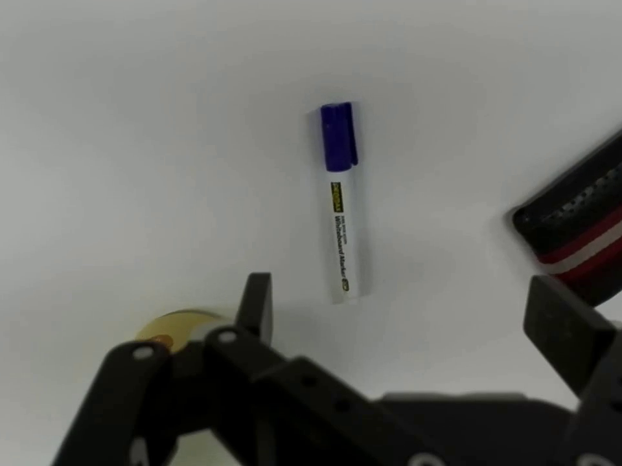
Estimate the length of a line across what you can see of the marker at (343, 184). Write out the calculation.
True size ≈ 12.7 cm
Opposite edges: (336, 104), (354, 298)
Size in the image = √((354 - 336)² + (298 - 104)²) = 195 px
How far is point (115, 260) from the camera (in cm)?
30.7
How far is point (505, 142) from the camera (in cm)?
29.6
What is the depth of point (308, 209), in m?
0.304
